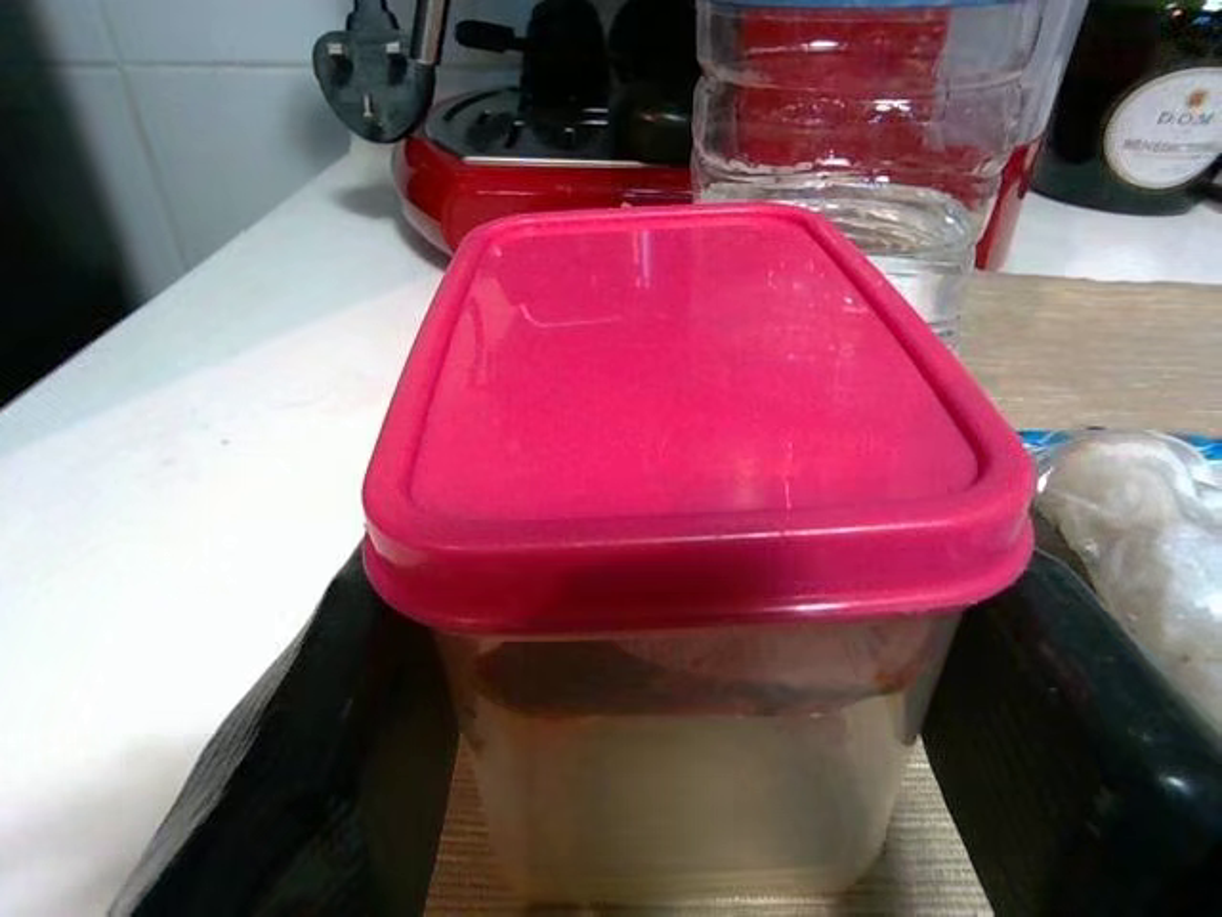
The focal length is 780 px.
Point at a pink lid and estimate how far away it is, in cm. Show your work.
Pixel: (669, 415)
Edges: (380, 436), (984, 397)
Apparent size = √((984 − 380)² + (436 − 397)²) = 605 px
Physical size ≈ 5.8 cm
Distance from the camera = focal length × physical size / apparent size = 780 × 5.8 / 605 = 7.5 cm
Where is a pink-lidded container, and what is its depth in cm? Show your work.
Pixel: (694, 495)
Edges: (365, 556), (1028, 556)
Apparent size = 1028 − 365 = 663 px
Physical size ≈ 5.5 cm
Distance from the camera = focal length × physical size / apparent size = 780 × 5.5 / 663 = 6.5 cm
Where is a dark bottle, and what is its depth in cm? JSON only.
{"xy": [1135, 132], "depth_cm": 35.2}
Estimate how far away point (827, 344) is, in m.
0.09
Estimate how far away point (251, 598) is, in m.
0.15
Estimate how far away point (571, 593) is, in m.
0.06
